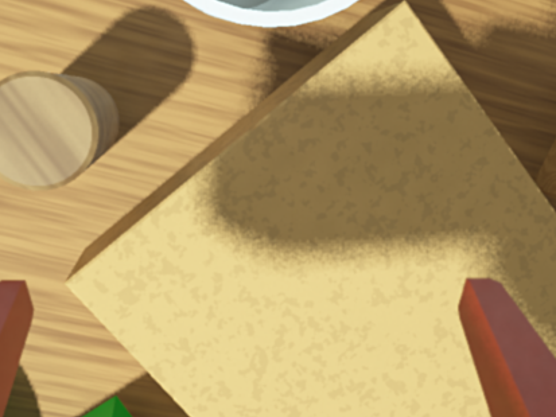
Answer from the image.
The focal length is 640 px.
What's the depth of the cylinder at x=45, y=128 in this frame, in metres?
Maybe 0.158 metres.
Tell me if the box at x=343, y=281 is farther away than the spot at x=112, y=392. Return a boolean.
false
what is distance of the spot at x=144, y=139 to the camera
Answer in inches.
It's about 8.9 inches away.
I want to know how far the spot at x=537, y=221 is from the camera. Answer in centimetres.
20.7 centimetres.
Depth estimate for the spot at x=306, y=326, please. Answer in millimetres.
The camera is 202 millimetres from the spot at x=306, y=326.
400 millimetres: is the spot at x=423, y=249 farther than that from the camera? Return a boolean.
false
